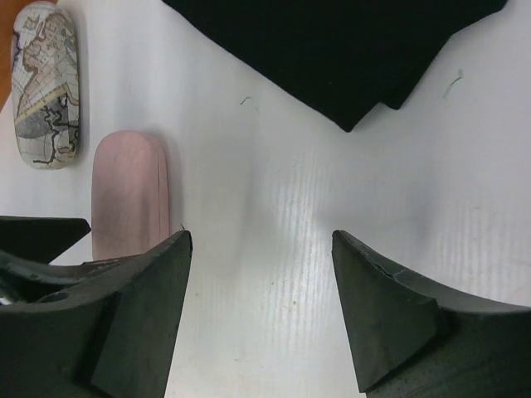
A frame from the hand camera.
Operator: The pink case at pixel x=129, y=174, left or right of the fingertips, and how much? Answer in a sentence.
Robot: Taken left-right from the claw, the pink case at pixel x=129, y=174 is located 10.4 cm left.
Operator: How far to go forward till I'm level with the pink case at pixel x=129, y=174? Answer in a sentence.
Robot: Only counting the approach direction, the pink case at pixel x=129, y=174 is forward of the fingertip plane by 9.4 cm.
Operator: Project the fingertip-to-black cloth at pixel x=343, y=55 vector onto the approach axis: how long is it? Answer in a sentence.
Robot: Projected onto the approach axis, the distance from the fingertips to the black cloth at pixel x=343, y=55 comes to 10.5 cm.
